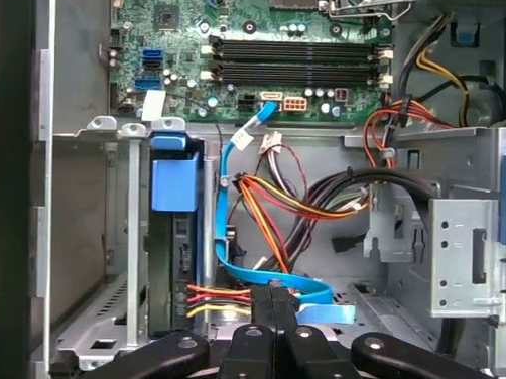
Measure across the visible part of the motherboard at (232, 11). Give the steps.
Real size ≈ 23.5 cm
Edge pixels: (112, 9), (386, 15)
Size in the image = √((386 − 112)² + (15 − 9)²) = 274 px
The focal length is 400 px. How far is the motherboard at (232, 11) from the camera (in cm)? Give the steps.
Distance = focal length × real size / size in the image = 400 × 23.5 / 274 = 34.3 cm
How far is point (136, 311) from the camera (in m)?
0.206
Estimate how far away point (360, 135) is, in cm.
35.1
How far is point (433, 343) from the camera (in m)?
0.258
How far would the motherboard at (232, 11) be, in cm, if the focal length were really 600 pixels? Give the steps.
Distance = focal length × real size / size in the image = 600 × 23.5 / 274 = 51.5 cm
